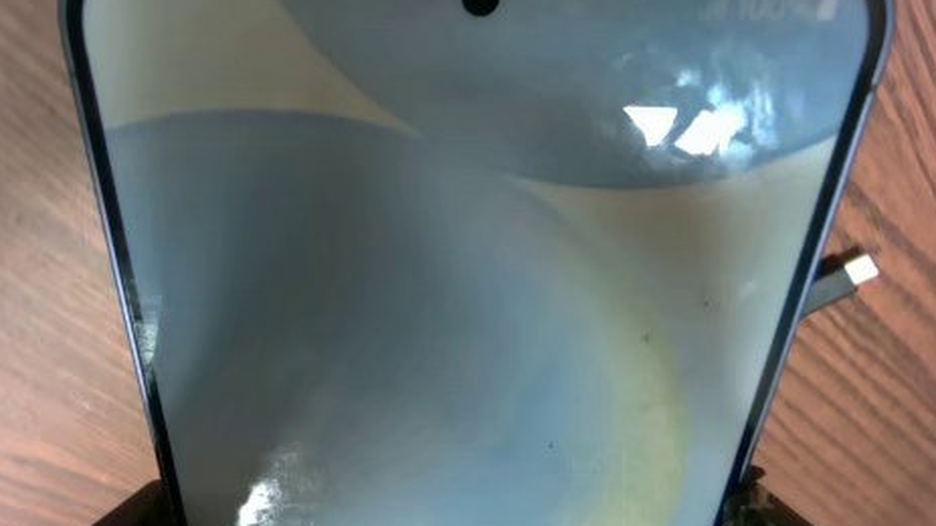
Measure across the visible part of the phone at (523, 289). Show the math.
Actual span ~ 7.6 cm
Edge pixels: (118, 289), (805, 289)
Span in the image = 805 - 118 = 687 px
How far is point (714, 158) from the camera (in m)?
0.066
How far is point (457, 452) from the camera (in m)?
0.082
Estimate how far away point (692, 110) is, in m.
0.064
